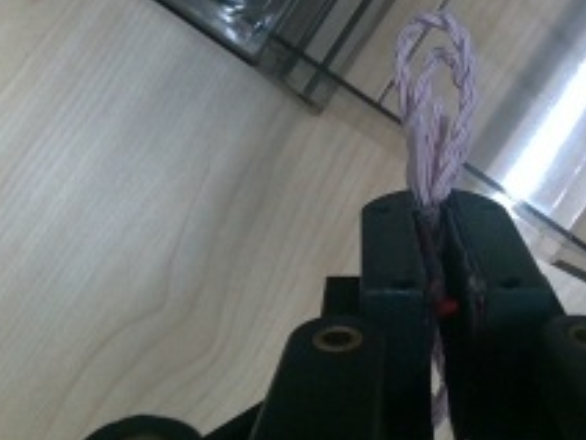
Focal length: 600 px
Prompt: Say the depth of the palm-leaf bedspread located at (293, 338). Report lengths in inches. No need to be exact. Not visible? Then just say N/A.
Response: N/A

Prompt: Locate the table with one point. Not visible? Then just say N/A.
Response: (37, 170)

